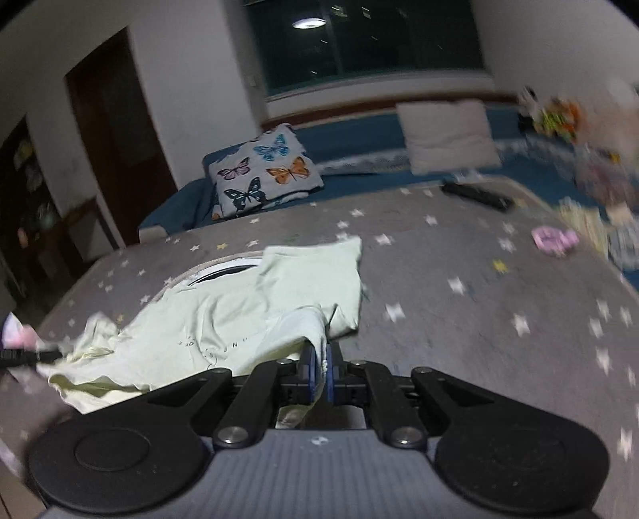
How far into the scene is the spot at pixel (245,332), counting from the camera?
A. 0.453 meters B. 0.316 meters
B. 0.316 meters
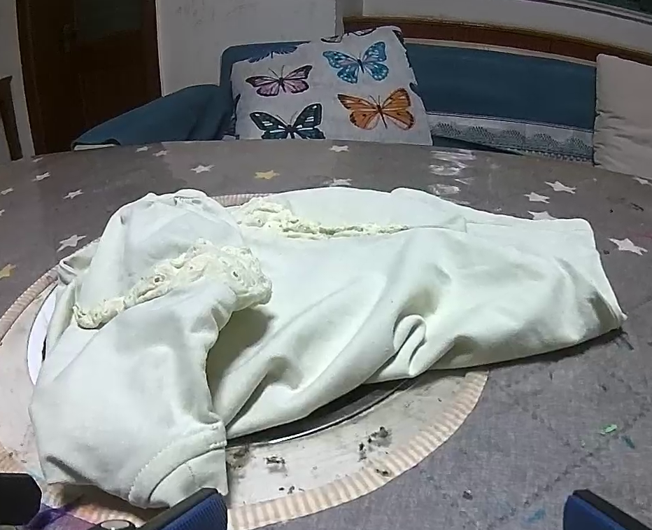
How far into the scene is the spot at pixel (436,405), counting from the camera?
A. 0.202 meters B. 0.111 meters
A. 0.202 meters
